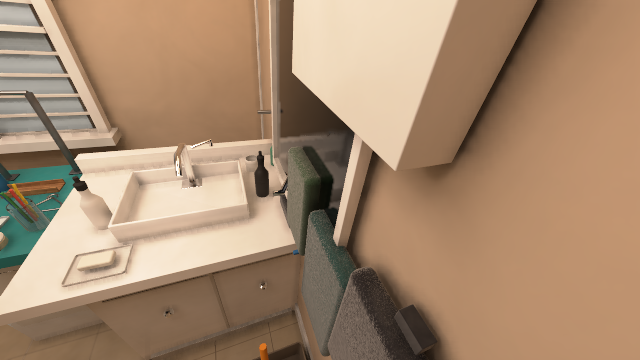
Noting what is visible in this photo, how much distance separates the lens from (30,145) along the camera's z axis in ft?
4.48

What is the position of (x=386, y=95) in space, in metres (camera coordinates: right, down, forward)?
(0.074, -0.094, 0.257)

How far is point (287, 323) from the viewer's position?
1528mm

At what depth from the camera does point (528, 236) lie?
236 mm

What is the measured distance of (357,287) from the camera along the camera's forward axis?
453mm

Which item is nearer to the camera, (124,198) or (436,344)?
(436,344)

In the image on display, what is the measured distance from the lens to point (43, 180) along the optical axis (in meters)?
1.29

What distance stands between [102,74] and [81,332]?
155.4 cm

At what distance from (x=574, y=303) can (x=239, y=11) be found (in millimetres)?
1867

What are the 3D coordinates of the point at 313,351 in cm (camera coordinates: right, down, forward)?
(-3.6, 95.0, 128.0)

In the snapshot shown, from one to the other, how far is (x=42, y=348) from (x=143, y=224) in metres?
1.21

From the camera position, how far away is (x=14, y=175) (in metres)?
1.29

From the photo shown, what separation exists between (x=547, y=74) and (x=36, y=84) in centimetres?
216.9

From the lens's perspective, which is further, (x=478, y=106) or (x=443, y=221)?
(x=443, y=221)

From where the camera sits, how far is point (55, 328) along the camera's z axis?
1317 millimetres

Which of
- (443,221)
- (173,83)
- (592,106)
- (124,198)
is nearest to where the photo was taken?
(592,106)

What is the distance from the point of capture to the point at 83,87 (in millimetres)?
1349

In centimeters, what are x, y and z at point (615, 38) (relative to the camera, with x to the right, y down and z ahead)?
(21.4, -10.2, 16.7)

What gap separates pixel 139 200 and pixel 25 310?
1.644 feet

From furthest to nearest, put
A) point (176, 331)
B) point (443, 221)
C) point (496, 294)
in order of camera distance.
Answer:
point (176, 331) > point (443, 221) > point (496, 294)

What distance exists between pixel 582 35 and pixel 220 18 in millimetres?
1757

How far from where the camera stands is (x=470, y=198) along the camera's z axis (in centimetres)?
28.9

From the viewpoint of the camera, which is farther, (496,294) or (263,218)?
(263,218)
